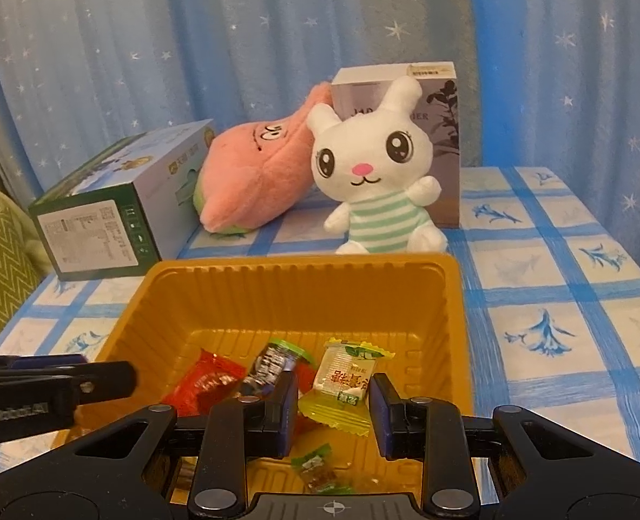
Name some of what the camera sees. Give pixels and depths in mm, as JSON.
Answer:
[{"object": "yellow-wrapped candy", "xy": [343, 388], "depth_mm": 143}]

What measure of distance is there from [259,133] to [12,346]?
17.01 inches

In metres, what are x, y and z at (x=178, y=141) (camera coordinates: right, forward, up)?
(-0.204, 0.542, 0.172)

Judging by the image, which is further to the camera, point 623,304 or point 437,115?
point 437,115

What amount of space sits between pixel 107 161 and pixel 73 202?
0.127m

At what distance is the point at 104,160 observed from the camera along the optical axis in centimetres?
55.5

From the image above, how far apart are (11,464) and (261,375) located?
0.914 feet

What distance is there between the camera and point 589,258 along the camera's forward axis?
37.7 centimetres

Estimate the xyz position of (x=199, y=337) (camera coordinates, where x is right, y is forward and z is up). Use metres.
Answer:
(-0.116, 0.372, -0.074)

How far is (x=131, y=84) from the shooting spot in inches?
29.28

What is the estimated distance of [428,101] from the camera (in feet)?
1.271

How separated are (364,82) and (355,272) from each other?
213mm

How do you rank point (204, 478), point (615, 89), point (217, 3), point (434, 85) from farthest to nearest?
point (217, 3)
point (615, 89)
point (434, 85)
point (204, 478)

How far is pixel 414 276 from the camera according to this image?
0.307 m

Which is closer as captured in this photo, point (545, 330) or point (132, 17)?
point (545, 330)

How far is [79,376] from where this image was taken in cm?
14.0

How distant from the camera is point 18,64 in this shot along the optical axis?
2.768ft

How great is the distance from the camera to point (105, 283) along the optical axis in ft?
1.609
